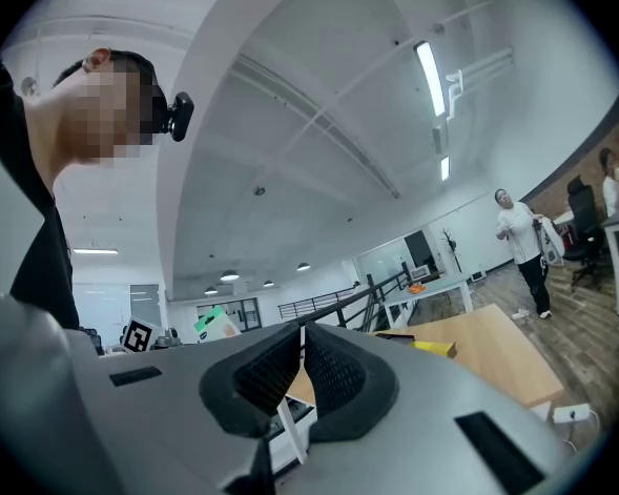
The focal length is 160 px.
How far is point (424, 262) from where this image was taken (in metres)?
6.025

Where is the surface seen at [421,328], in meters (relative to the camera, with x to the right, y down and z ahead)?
(0.728, 0.522, 0.848)

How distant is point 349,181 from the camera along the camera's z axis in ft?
12.295

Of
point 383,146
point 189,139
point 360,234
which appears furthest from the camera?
point 360,234

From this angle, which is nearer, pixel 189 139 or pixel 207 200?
pixel 189 139

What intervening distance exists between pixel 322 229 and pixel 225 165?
439.1 cm

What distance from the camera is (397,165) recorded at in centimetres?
346.7

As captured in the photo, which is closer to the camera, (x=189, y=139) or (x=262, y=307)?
(x=189, y=139)

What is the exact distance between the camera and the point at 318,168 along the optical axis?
121.37 inches

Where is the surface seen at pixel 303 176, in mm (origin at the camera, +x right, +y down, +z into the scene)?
(-125, -1500, 3152)

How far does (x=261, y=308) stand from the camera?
7063mm

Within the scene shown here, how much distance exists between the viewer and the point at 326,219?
5448 millimetres

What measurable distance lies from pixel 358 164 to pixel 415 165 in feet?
5.954

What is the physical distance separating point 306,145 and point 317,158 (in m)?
0.414

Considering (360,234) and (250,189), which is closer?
(250,189)

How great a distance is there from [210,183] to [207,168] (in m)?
0.359

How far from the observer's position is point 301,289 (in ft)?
26.474

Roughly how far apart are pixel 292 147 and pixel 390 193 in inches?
152.14

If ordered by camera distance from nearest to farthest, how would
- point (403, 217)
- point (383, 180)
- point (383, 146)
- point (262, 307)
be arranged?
point (383, 146)
point (383, 180)
point (403, 217)
point (262, 307)

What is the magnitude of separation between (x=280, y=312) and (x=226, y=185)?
6506 mm

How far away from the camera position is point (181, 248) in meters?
4.131

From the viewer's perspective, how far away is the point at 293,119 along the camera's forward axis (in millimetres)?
1932

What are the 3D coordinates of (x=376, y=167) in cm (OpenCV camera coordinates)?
(154.3, -181.1, 325.2)
